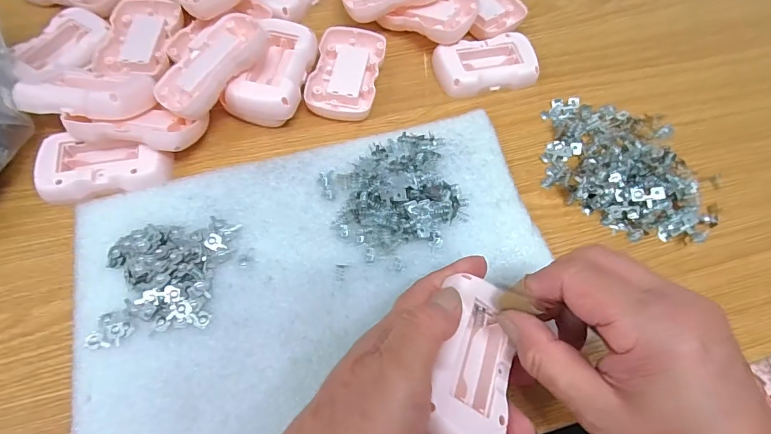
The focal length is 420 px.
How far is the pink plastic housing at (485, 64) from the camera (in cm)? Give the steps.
Edges: (434, 73), (536, 56)
Real span ≈ 9.0 cm
Span in pixels = √((536 - 434)² + (73 - 56)²) = 103 px
Distance from the camera = focal length × real span / span in pixels = 420 × 9.0 / 103 = 36.7 cm
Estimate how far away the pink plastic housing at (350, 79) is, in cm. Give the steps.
Edges: (354, 27), (333, 119)
Real span ≈ 7.9 cm
Span in pixels = √((354 - 333)² + (119 - 27)²) = 94 px
Distance from the camera = focal length × real span / span in pixels = 420 × 7.9 / 94 = 35.3 cm
